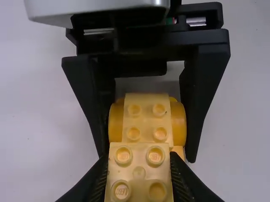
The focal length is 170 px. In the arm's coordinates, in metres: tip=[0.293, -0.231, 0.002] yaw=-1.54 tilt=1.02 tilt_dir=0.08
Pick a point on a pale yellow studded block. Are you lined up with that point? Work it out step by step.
Pale yellow studded block: at (138, 172)
Spot straight below the gripper: (139, 162)
Gap right in the image ≈ 0.001 m
Gap up in the image ≈ -0.008 m
Image right, in the arm's axes = (cos(yaw), sin(yaw)) = (cos(-1.54), sin(-1.54)) = (0.031, -1.000)
Image up, in the arm's axes = (-sin(yaw), cos(yaw)) = (1.000, 0.031)
Move = gap right × image right + gap up × image up = 0.001 × (0.031, -1.000) + (-0.008) × (1.000, 0.031) = (-0.008, -0.001) m
Target = tip + move = (0.293, -0.231) + (-0.008, -0.001) = (0.285, -0.232) m
Distance to move = √((-0.008)² + (-0.001)²) = 0.008 m
Lined up (within 0.02 m)? 0.008 < 0.02, so yes
